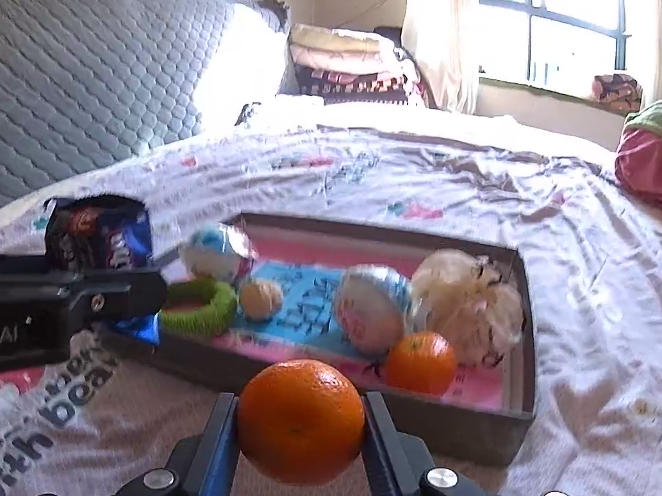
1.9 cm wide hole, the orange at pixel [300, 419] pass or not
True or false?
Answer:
false
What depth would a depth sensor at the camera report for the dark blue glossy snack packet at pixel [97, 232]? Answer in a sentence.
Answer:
The distance between the lens and the dark blue glossy snack packet at pixel [97, 232] is 13.4 cm.
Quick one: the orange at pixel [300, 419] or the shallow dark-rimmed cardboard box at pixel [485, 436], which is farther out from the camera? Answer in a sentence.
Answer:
Between the shallow dark-rimmed cardboard box at pixel [485, 436] and the orange at pixel [300, 419], the one lying at greater depth is the shallow dark-rimmed cardboard box.
